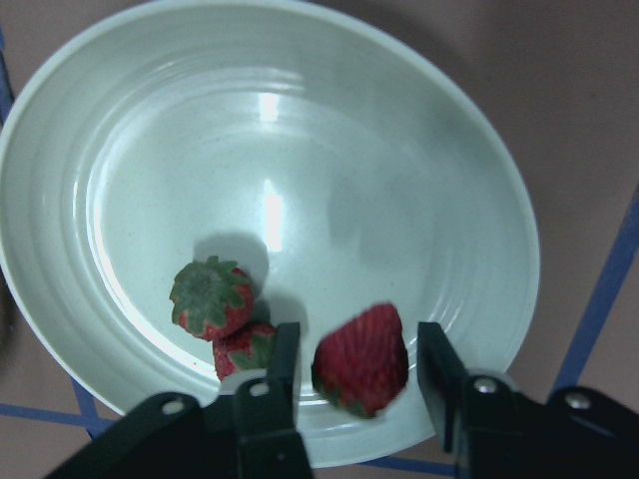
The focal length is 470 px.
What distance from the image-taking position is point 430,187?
6.46 inches

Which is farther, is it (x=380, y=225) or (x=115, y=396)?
(x=115, y=396)

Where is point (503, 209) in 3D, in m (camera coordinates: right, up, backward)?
(0.058, 0.010, -0.154)

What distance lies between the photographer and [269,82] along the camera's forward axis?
15.3 centimetres

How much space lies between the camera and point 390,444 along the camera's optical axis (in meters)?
0.203

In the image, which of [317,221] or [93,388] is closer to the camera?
[317,221]

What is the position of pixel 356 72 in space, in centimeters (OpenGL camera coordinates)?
(0.9, 5.1, -14.3)

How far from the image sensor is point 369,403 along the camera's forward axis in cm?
15.0

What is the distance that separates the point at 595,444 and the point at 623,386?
5.68 inches

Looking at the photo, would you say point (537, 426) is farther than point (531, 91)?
No

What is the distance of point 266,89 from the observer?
0.154 m

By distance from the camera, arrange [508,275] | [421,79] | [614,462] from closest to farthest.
[614,462] < [421,79] < [508,275]

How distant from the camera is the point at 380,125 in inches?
6.10

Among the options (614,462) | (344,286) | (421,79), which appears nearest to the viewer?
(614,462)

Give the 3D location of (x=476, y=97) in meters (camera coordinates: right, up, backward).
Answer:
(0.050, 0.047, -0.155)

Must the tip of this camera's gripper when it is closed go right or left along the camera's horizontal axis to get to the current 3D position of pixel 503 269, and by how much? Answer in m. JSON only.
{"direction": "right", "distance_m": 0.052}

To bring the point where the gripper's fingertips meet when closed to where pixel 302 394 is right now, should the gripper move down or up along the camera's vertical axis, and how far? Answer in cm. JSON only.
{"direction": "down", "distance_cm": 3.4}

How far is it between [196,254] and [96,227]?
0.040m

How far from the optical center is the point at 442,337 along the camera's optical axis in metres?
0.140

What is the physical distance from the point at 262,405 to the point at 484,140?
9.4cm

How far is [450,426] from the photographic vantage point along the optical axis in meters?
0.117

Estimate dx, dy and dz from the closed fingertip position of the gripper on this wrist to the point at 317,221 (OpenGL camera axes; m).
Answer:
(-0.015, 0.045, -0.020)

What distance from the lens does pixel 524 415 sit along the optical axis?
4.07 inches

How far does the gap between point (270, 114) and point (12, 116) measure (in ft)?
0.269

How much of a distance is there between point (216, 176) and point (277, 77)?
4.4 cm

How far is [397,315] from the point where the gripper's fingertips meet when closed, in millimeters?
20

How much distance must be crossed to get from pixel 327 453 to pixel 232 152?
142mm
